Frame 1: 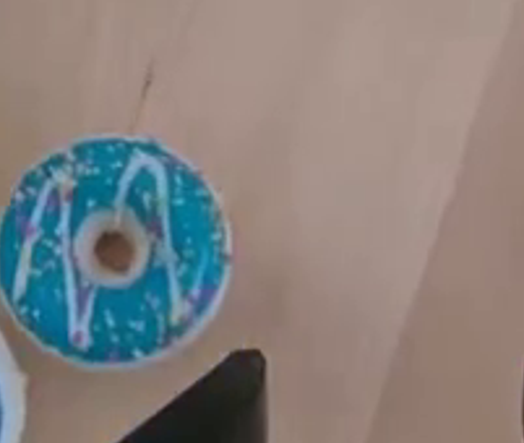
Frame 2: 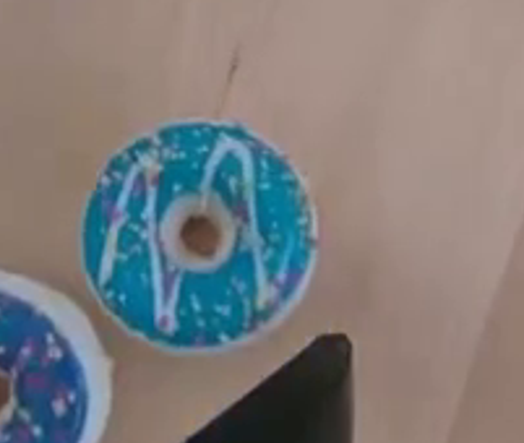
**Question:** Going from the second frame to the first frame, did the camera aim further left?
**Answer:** no

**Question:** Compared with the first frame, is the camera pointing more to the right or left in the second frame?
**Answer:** left

